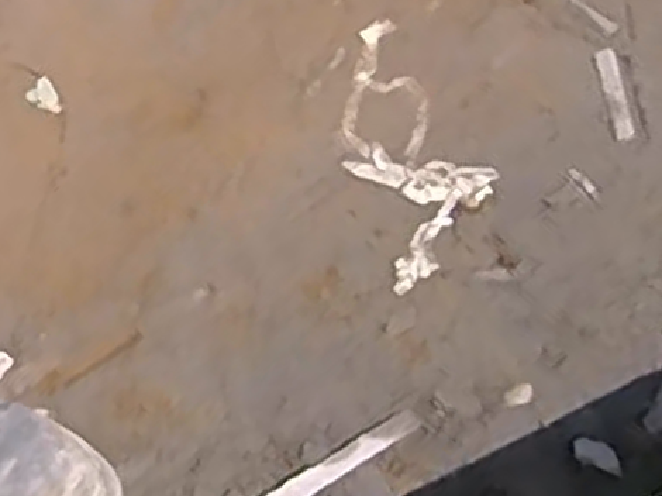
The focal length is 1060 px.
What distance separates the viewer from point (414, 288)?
0.87m

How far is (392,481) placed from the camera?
79.6 cm

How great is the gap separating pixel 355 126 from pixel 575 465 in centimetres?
34.8

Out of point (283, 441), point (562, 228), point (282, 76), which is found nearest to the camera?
point (283, 441)

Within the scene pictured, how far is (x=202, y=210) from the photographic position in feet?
2.96

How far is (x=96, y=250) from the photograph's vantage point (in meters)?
0.90

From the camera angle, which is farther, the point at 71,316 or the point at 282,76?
the point at 282,76

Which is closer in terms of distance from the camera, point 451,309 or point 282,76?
point 451,309

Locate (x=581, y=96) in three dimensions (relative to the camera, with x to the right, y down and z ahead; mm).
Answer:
(222, -135, 954)

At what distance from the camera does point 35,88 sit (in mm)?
977

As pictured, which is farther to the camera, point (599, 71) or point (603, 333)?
point (599, 71)

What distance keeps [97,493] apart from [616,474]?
37.1 cm

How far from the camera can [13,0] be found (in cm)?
103.7

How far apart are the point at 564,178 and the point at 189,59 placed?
360 millimetres

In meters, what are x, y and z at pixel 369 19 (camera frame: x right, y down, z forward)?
(0.036, -0.215, 1.000)

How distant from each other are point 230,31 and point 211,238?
22.5 cm

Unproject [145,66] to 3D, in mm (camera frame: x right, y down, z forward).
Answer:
(-173, -169, 985)

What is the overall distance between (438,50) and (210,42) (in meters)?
0.21

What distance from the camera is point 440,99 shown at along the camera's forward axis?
95.3cm

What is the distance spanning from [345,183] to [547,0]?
0.891ft

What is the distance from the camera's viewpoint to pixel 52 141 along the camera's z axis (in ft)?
3.13

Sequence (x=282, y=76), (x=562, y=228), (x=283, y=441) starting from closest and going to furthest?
(x=283, y=441) < (x=562, y=228) < (x=282, y=76)

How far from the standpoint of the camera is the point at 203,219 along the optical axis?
0.90 metres
